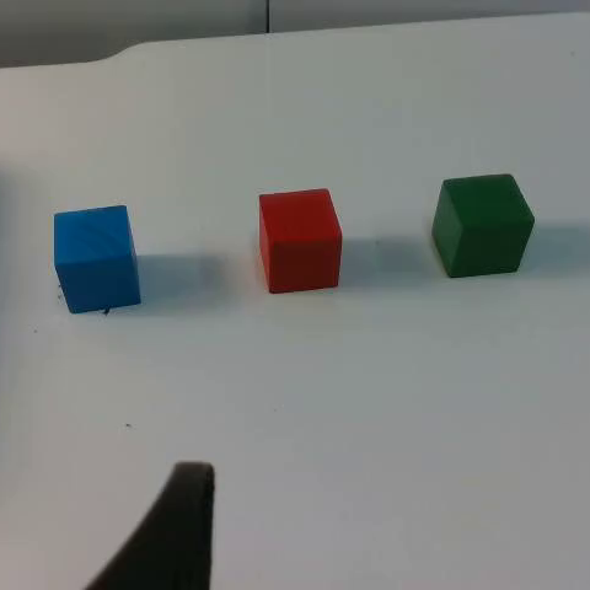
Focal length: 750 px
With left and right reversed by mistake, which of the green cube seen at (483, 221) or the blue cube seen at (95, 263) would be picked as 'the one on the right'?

The blue cube

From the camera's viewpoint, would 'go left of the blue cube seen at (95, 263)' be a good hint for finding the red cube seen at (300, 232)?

No

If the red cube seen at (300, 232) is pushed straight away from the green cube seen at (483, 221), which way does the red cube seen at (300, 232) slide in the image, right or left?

Left

